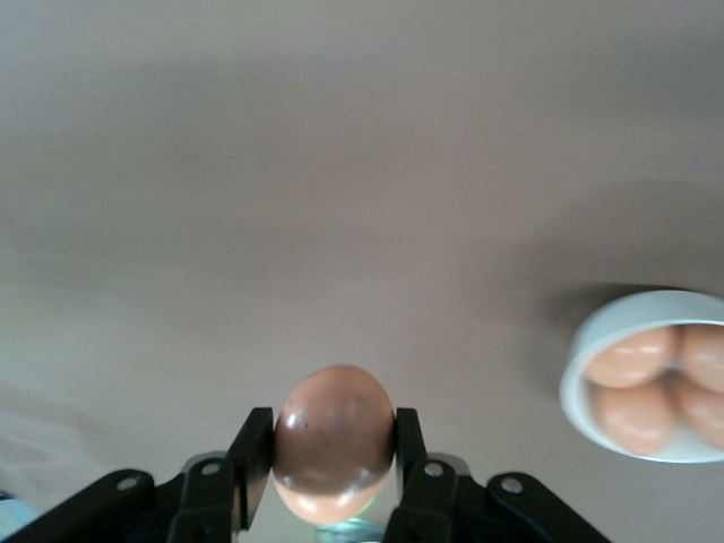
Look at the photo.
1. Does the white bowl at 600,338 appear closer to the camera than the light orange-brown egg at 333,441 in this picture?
no
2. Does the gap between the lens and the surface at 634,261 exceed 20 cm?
yes
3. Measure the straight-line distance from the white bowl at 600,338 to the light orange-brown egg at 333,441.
18.2 cm
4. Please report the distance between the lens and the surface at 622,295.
27.8 cm
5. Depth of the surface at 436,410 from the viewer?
38.4 cm
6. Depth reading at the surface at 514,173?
25.4 cm
